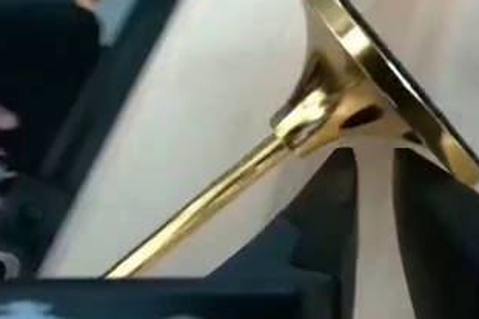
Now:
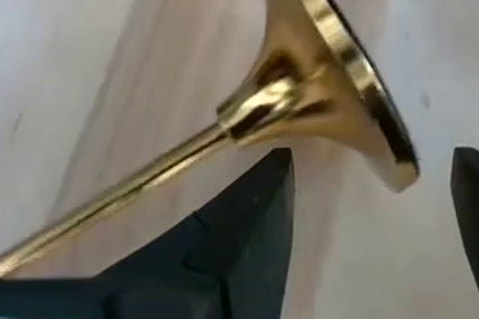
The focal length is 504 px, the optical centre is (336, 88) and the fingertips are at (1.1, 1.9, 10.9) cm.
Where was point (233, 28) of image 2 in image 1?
[444, 25]
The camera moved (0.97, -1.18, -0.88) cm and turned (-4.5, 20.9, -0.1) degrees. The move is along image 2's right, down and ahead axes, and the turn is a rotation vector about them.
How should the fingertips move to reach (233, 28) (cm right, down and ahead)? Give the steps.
Same point in image 1: (444, 25)
Lens distortion: small
Without the rotation = (444, 25) rotated by (4.5, -20.9, 0.1) degrees = (258, -15)
Parallax in y = -15 - 28 = -43 px
Pixels from centre = -15 - 88 = -103 px
Depth = (focal length * move down - pixels from centre * move ahead) / parallax = (504 * (-1.18) - (-103) * (-0.88)) / (-43) = (-594.72 - 90.64) / (-43) = -685.36 / (-43) = 15.9 cm
Right of the camera = (x - centre x) * depth / focal length = (233 - 336) * 15.9 / 504 = -3.2 cm
Down from the camera = (y - centre y) * depth / focal length = (28 - 88) * 15.9 / 504 = -1.9 cm
From the fingertips = (right, down, depth) - fingertips = (-3.2, -1.9, 15.9) - (1.1, 1.9, 10.9) = (-4.3, -3.8, 5.0) cm
Between the fingers? no
